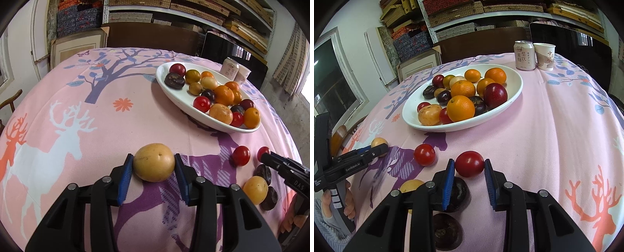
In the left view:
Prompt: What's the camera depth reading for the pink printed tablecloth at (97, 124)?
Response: around 156 mm

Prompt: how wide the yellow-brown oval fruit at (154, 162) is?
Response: around 38 mm

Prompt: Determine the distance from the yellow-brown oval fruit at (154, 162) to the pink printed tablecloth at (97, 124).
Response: around 106 mm

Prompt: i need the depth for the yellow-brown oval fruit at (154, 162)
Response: around 97 mm

